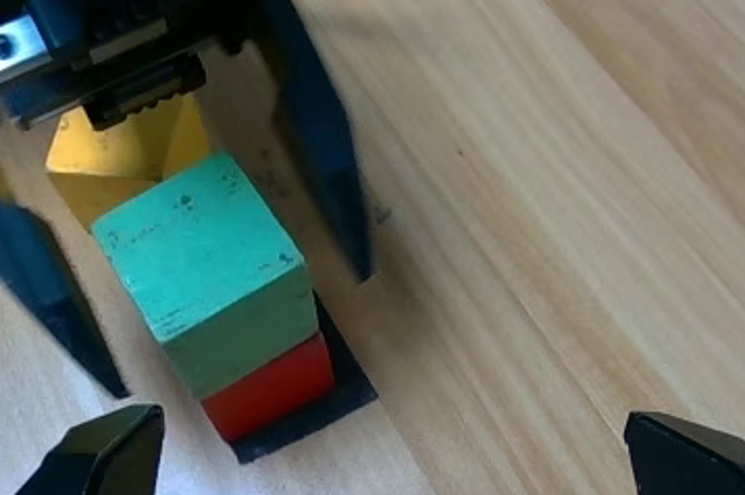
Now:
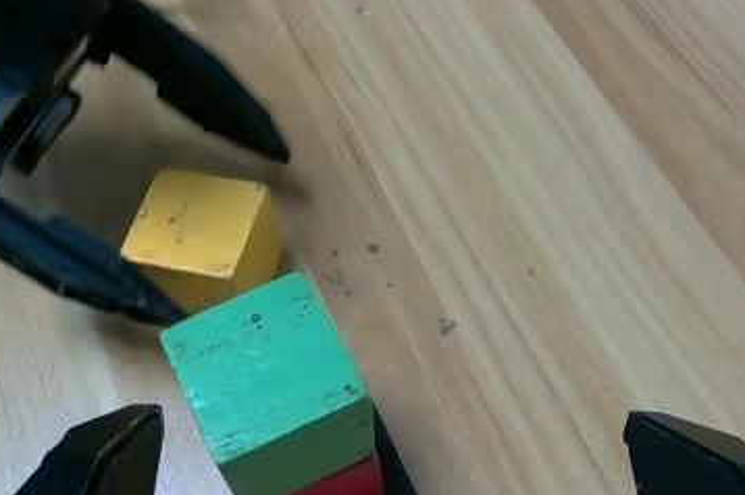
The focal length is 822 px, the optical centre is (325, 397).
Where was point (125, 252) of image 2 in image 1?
[51, 165]
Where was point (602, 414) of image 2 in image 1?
[542, 284]
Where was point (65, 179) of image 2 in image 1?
out of view
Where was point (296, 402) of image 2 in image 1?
[233, 278]
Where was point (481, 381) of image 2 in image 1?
[421, 264]
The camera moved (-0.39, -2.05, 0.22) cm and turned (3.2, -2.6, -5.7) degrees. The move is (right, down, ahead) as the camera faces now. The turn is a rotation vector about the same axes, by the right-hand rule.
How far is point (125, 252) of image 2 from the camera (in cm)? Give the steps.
Same point in image 1: (51, 165)
Lens distortion: small
With the camera's turn undone = (51, 165) rotated by (-3.2, 2.6, 5.7) degrees = (117, 193)
Disparity in y = 193 - 252 = -59 px
Pixels from centre = 193 - 397 = -204 px
Depth = (focal length × move down - pixels from centre × move ahead) / disparity = (822 × (-2.05) - (-204) × 0.22) / (-59) = (-1685.1 - (-44.88)) / (-59) = -1640.22 / (-59) = 27.8 cm
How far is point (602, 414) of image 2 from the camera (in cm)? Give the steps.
Same point in image 1: (542, 284)
Lens distortion: small
With the camera's turn undone = (542, 284) rotated by (-3.2, 2.6, 5.7) degrees = (589, 353)
Disparity in y = 353 - 414 = -61 px
Pixels from centre = 353 - 397 = -44 px
Depth = (focal length × move down - pixels from centre × move ahead) / disparity = (822 × (-2.05) - (-44) × 0.22) / (-61) = (-1685.1 - (-9.68)) / (-61) = -1675.42 / (-61) = 27.5 cm
